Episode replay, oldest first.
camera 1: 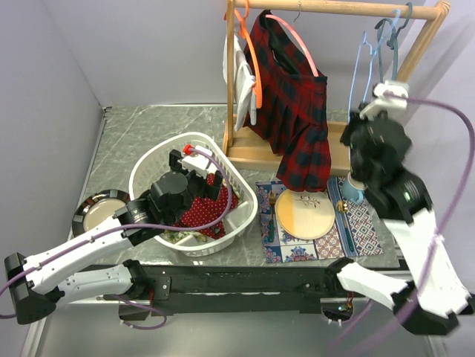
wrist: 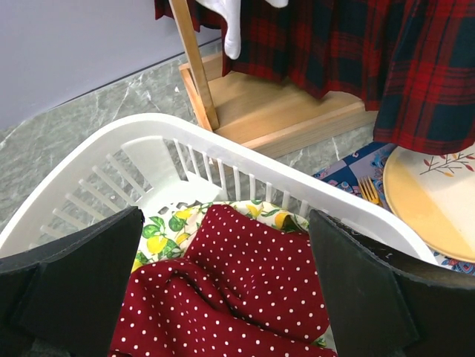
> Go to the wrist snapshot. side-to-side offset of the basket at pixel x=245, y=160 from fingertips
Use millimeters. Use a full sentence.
Taken left-right from the claw, the basket at pixel x=245, y=160 is located 14mm to the right.
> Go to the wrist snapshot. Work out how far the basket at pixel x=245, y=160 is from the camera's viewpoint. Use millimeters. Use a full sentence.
Measured from the camera, the basket at pixel x=245, y=160 is 311mm away.
